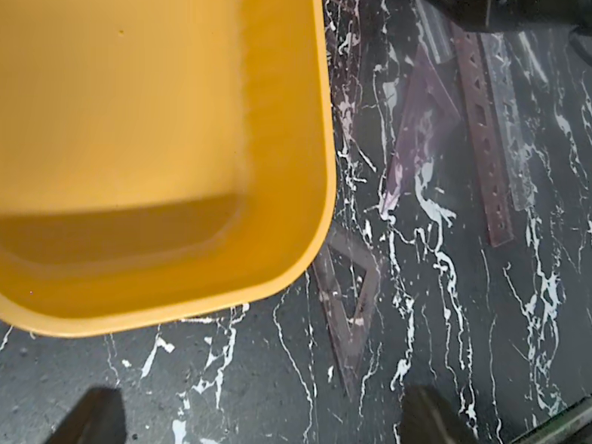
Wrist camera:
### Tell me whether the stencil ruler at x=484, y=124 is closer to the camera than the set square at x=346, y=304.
no

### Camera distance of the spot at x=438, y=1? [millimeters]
I'd say 333mm.

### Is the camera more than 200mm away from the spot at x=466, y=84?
yes

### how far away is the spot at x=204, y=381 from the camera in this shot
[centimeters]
Looks like 27.6cm.

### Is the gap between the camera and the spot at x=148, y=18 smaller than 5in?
no

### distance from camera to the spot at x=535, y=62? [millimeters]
Somewhere near 480mm.

